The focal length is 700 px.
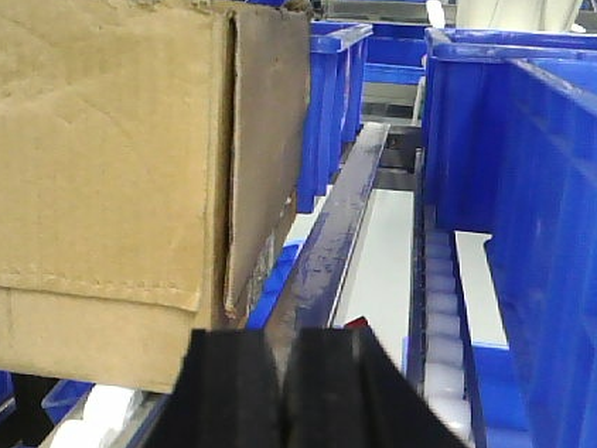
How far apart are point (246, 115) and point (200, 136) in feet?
0.128

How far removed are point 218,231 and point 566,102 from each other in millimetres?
181

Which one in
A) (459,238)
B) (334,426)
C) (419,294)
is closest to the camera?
(334,426)

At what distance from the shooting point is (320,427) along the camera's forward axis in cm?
9.0

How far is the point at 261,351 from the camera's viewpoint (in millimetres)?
107

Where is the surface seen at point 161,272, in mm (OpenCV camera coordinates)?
(-66, 23, 340)

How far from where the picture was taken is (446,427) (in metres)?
0.089

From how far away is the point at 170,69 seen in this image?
1.019 ft

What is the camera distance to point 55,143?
328mm

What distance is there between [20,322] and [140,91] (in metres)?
0.141

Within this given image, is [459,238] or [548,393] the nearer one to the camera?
[548,393]

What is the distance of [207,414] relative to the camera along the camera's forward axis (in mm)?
91

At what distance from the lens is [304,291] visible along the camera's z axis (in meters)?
0.467

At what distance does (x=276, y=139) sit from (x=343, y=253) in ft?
0.382

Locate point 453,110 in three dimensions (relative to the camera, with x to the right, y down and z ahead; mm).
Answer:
(141, -103, 637)

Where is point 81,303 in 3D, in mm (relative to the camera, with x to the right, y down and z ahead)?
(-110, 40, 354)

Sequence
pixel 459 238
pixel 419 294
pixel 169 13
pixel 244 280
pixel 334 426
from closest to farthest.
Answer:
pixel 334 426 < pixel 169 13 < pixel 244 280 < pixel 419 294 < pixel 459 238

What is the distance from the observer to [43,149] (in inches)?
13.00

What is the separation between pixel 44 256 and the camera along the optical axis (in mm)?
347

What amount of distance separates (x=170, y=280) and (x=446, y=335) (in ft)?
0.696

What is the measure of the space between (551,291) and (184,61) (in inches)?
8.27

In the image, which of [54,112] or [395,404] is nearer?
[395,404]

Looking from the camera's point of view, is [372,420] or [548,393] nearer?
[372,420]
